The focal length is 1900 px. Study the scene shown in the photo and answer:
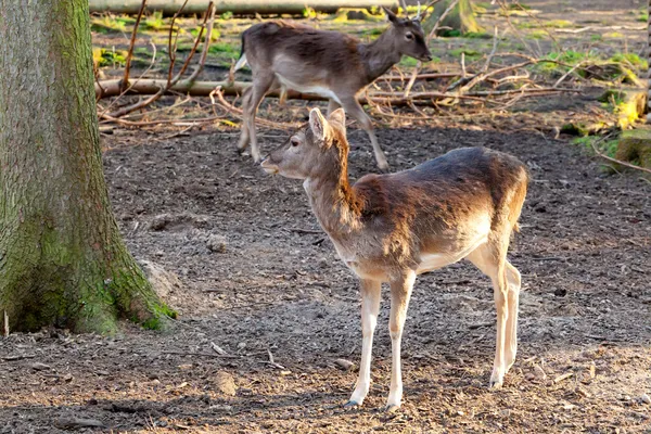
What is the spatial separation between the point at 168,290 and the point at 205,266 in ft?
4.43

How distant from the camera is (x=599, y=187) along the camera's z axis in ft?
59.5

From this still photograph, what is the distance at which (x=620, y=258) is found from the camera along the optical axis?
46.6 feet

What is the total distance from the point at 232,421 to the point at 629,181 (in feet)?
33.5

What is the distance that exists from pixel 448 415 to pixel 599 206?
8020mm

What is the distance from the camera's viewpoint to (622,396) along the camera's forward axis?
31.3 feet

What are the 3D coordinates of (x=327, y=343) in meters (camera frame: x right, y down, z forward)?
(0.01, 0.73, 10.95)

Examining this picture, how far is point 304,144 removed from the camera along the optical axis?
30.0 ft

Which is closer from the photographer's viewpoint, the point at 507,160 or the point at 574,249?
the point at 507,160

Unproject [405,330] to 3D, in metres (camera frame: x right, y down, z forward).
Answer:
(0.47, 0.68, 11.32)

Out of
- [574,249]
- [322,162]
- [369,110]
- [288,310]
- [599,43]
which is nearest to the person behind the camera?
[322,162]

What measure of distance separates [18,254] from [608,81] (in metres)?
17.6

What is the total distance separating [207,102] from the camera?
2391 centimetres

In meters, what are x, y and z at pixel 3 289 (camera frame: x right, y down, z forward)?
(-1.76, 0.40, 10.41)

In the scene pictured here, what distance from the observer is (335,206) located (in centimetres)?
914

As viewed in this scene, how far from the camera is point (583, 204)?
17.0m

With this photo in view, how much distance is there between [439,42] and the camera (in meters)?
33.2

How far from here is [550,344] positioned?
35.6 feet

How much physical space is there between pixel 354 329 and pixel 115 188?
20.1 ft

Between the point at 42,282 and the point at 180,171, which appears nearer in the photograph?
the point at 42,282

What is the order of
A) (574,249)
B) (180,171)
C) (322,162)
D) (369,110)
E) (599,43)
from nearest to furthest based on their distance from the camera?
(322,162), (574,249), (180,171), (369,110), (599,43)

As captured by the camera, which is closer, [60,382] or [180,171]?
[60,382]

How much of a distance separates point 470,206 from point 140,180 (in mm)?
8198
